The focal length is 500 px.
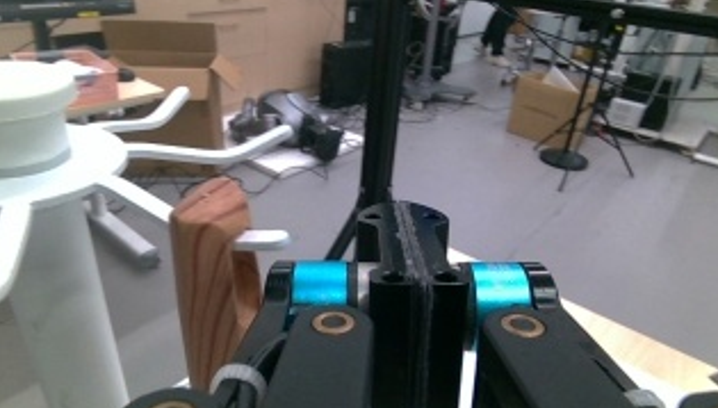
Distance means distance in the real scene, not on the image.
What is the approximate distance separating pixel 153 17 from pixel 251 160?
32.84 inches

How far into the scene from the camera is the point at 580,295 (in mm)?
1791

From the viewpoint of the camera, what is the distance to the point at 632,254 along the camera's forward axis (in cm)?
205.2

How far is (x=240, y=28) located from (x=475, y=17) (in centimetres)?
262.1

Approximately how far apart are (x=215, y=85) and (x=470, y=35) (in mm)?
3189

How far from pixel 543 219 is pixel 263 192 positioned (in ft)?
4.224

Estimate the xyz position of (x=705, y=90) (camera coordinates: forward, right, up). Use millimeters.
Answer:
(4093, 2837, 932)

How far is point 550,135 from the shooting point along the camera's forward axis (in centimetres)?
297.1

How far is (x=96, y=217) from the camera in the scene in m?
1.866

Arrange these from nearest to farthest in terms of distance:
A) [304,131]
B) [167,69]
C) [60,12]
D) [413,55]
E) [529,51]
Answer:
[60,12] → [167,69] → [304,131] → [413,55] → [529,51]

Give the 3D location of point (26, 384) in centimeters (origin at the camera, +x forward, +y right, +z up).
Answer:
(126.4, -88.0, -47.6)

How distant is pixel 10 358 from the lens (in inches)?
52.28

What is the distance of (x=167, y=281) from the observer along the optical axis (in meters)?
1.667

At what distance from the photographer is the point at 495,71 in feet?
15.159

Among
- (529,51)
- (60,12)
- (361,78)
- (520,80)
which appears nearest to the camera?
(60,12)

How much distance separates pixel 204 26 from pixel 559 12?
66.93 inches

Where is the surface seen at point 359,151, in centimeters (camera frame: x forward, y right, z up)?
(276.8, -0.1, 29.1)

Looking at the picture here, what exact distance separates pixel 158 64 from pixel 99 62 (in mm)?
876

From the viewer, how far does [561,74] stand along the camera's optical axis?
3.192 meters

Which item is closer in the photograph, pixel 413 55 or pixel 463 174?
pixel 463 174

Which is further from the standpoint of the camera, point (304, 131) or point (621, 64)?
point (621, 64)

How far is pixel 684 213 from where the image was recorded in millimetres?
2418
